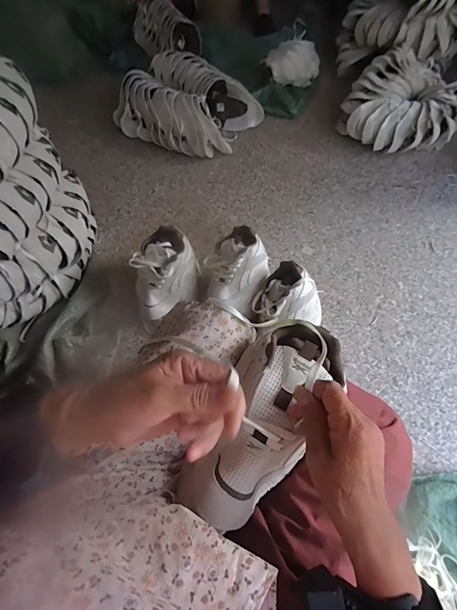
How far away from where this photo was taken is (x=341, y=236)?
105.5 centimetres

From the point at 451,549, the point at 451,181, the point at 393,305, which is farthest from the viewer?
the point at 451,181

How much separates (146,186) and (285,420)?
991mm

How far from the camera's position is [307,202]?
111.3cm

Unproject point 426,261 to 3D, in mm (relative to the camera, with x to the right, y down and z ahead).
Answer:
(608, -134, 1022)

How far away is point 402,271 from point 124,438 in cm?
97.4

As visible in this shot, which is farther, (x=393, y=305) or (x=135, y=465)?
(x=393, y=305)

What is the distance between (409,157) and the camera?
124.1cm

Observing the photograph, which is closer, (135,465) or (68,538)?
(68,538)

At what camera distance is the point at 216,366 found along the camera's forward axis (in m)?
0.264

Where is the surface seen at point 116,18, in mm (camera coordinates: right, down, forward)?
(-483, -1236, 1437)

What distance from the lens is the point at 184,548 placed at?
26.8cm

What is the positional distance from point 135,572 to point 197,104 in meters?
1.272

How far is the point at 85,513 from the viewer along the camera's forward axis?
0.290 metres

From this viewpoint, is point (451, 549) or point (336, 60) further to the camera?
point (336, 60)

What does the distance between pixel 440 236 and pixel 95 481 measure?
1.168 metres

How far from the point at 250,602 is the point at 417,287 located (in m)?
0.943

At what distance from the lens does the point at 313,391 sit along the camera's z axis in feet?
1.040

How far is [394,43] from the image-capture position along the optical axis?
4.301ft

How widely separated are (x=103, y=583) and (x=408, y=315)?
93.5cm

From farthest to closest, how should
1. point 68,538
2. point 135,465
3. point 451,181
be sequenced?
point 451,181 → point 135,465 → point 68,538

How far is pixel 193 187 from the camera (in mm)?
1131

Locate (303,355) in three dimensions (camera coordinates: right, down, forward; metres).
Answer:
(0.085, 0.057, 0.378)
